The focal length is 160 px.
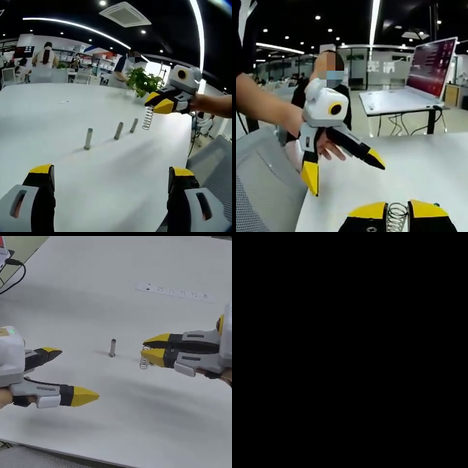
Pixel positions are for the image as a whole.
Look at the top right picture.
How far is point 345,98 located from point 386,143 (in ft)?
1.049

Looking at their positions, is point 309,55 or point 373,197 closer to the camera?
point 373,197

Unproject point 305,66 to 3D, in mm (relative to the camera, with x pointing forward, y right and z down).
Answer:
(5543, -1820, -1878)

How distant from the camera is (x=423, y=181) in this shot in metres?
0.323

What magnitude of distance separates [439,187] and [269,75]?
6619mm

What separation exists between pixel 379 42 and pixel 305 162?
5.891 meters

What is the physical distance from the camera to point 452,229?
50 mm

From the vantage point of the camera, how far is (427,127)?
680 mm

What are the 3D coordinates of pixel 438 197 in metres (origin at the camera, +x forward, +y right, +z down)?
(0.263, 0.177, 0.173)

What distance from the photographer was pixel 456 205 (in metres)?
0.225

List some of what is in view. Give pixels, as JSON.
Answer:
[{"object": "spring", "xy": [396, 224]}]

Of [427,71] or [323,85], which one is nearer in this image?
[323,85]

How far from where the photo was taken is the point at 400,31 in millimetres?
4578

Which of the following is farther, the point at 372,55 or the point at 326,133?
the point at 372,55

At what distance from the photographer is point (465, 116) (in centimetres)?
342.6

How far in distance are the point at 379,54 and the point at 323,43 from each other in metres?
2.317

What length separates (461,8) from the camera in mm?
2389

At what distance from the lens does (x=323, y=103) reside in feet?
0.877
